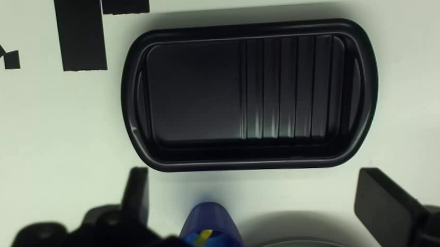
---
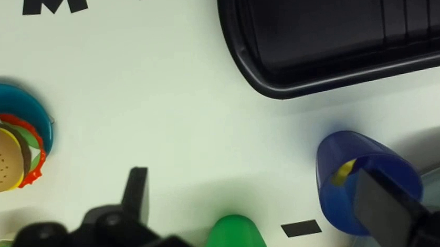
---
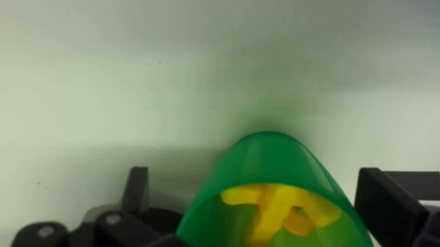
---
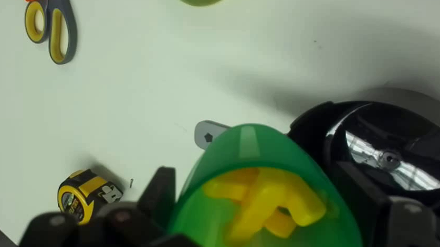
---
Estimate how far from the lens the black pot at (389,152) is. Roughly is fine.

22 cm

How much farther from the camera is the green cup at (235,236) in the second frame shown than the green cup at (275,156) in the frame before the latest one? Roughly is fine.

21 cm

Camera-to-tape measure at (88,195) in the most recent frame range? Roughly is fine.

45 cm

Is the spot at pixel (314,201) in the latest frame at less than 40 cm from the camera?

Yep

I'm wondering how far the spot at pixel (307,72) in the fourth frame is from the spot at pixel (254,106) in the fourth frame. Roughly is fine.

6 cm

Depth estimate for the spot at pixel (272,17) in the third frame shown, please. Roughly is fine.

20 cm

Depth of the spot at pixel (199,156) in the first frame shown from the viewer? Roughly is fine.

42 cm

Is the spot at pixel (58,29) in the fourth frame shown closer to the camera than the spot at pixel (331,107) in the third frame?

Nope

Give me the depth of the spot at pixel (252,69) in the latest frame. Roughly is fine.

35 cm

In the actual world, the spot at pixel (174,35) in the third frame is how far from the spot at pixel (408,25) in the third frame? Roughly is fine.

11 cm

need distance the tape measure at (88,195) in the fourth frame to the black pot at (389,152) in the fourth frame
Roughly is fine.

34 cm

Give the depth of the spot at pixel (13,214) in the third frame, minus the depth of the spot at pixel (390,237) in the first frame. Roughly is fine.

13 cm

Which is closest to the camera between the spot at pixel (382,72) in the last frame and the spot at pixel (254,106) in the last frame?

The spot at pixel (382,72) in the last frame

